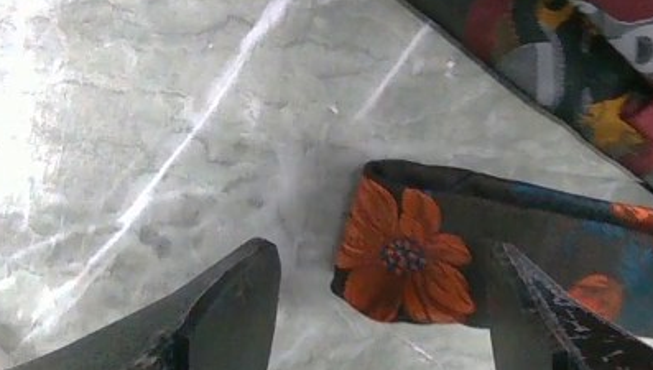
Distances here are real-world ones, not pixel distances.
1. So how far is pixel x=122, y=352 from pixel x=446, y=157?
4.1 inches
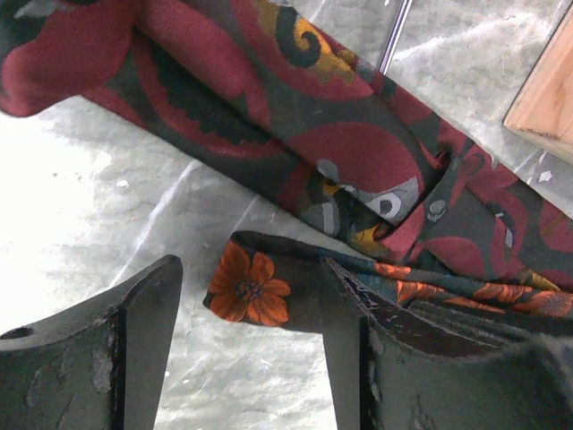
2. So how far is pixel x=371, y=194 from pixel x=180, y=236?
3.0 inches
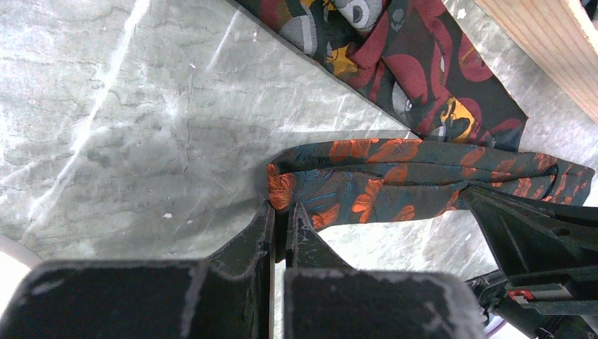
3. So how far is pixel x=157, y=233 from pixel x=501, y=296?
20.3 inches
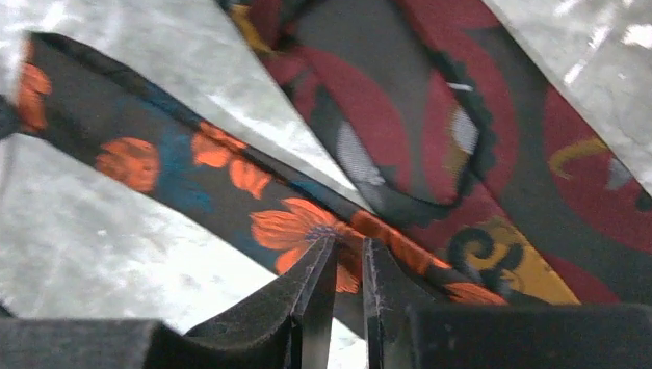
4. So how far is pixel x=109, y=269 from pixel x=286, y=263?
3.9 inches
